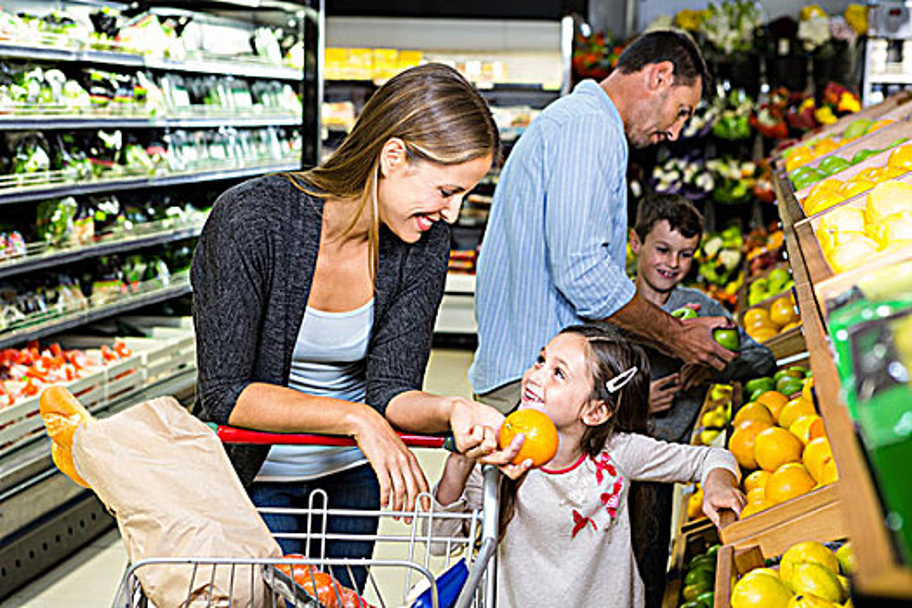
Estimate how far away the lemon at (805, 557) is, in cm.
196.2
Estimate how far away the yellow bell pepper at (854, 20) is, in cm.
732.4
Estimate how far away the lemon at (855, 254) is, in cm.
152.1
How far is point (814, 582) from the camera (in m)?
1.86
